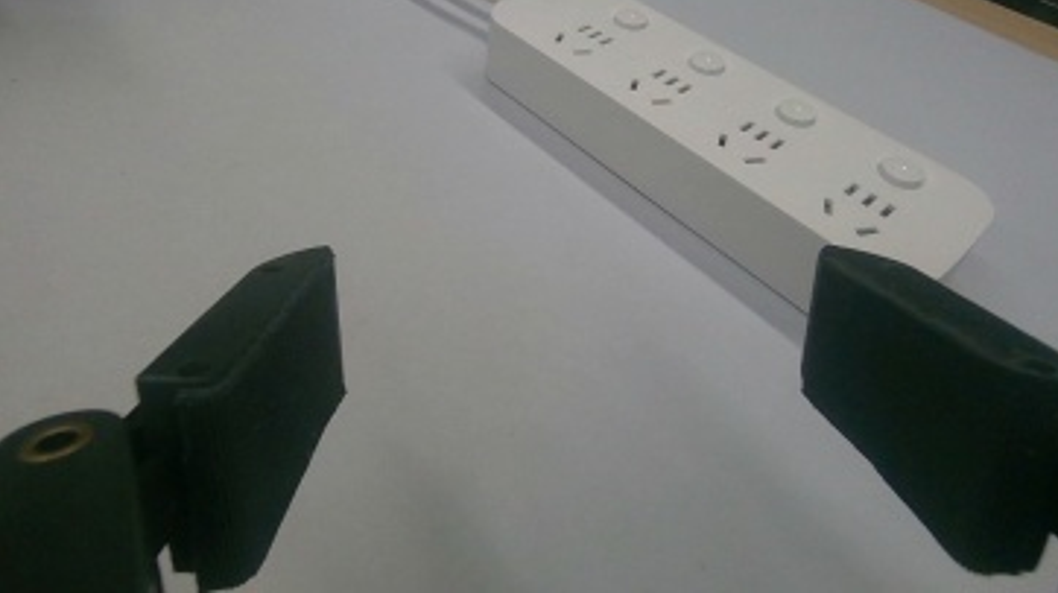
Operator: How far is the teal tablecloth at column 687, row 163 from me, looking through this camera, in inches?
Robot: No teal tablecloth in this image.
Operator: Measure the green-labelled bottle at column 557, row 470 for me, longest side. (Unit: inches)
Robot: Can't see any green-labelled bottle.
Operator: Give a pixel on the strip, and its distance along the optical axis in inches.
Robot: column 737, row 141, 8.7 inches
